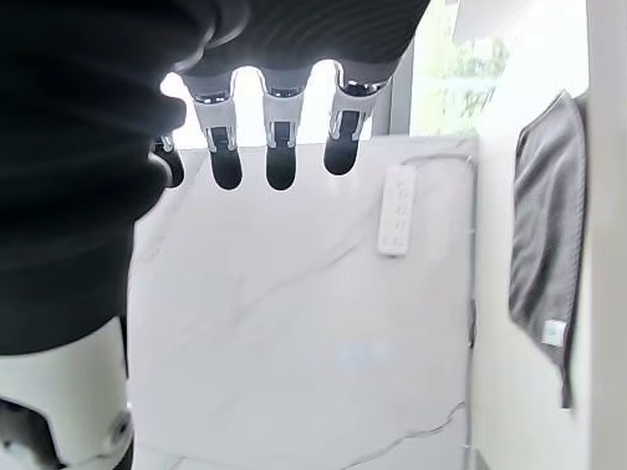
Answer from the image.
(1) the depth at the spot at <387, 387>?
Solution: 91.0 cm.
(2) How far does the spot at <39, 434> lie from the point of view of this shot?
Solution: 6.3 cm.
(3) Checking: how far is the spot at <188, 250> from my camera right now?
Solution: 105.4 cm.
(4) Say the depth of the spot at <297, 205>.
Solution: 100.5 cm.
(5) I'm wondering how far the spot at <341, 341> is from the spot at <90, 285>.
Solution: 92.3 cm.
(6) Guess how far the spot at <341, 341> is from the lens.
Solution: 94.1 cm.
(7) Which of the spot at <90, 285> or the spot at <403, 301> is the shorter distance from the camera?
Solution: The spot at <90, 285>.
